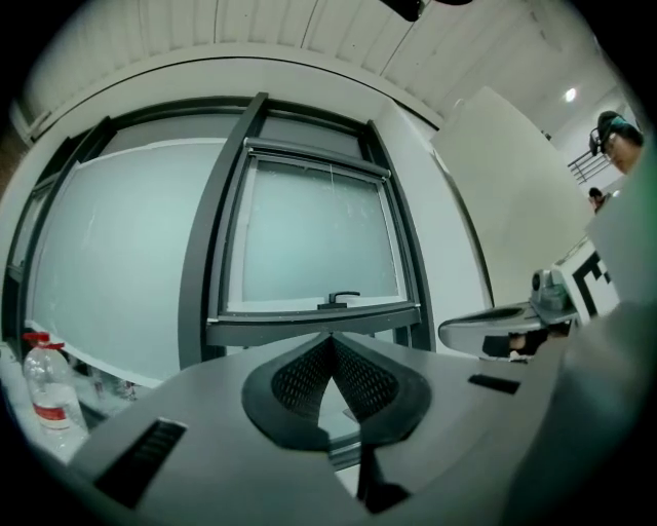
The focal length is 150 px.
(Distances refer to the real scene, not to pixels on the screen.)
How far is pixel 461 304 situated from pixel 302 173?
971 millimetres

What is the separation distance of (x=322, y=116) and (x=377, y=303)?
145.6 cm

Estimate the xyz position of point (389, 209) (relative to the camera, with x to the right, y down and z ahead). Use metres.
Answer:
(0.350, -0.297, 0.829)

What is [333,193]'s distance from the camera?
787 millimetres

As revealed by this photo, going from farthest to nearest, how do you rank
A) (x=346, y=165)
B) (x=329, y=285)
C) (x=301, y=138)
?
(x=301, y=138) > (x=346, y=165) > (x=329, y=285)

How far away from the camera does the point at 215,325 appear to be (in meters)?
0.392

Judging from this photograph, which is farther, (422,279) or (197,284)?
(422,279)

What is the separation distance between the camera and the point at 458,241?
0.524 metres

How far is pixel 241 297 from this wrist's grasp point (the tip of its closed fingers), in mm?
516

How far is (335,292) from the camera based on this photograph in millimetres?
635

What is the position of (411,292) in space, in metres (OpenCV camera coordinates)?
(0.390, 0.149, 0.673)

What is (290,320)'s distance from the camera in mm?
475

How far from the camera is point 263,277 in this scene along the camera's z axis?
558 millimetres

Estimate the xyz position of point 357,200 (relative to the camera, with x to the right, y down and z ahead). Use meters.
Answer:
(0.165, -0.338, 0.829)

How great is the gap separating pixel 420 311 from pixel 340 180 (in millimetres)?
820

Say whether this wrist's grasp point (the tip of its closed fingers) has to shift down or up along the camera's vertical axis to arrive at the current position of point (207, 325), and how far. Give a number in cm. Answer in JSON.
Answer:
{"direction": "down", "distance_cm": 14.2}

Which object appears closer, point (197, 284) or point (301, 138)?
point (197, 284)

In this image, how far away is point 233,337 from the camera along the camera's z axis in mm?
404

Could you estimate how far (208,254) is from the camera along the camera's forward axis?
41.6cm

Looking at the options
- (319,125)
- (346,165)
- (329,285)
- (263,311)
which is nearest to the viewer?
(263,311)

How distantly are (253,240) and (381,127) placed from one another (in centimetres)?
130.4

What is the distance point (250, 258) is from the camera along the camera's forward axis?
0.562 meters

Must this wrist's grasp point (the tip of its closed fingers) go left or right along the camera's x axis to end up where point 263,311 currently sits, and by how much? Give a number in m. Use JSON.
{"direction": "left", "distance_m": 0.236}

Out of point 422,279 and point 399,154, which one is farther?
point 399,154

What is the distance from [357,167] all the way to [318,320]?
31.68 inches

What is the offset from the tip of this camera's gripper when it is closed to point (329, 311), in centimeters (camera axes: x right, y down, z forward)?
(-0.6, 12.8, 42.5)

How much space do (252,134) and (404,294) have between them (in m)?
1.190
